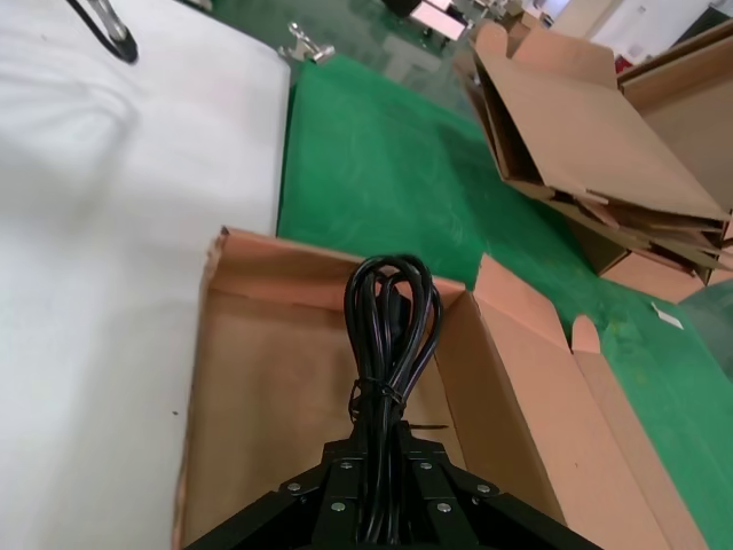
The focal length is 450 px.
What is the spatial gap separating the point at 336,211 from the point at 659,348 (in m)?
0.418

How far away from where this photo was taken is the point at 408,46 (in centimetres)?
361.7

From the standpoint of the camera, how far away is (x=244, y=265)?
268 mm

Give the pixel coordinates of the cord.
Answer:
[392,332]

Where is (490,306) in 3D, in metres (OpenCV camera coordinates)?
(0.091, 0.022, 0.335)

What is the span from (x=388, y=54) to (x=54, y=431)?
3527 millimetres

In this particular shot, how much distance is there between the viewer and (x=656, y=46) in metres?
5.737

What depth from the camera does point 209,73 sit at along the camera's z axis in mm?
481

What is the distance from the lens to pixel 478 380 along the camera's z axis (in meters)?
0.300

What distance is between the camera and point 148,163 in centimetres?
34.9

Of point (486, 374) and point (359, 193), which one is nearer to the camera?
point (486, 374)

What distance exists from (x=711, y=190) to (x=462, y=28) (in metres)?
3.923

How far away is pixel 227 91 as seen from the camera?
1.564 ft

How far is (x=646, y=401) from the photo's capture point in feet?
1.439

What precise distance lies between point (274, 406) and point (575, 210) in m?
0.343

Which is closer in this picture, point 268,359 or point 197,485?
point 197,485

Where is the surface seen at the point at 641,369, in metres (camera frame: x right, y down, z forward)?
(0.292, 0.099, 0.474)

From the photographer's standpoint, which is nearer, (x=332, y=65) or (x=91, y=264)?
(x=91, y=264)
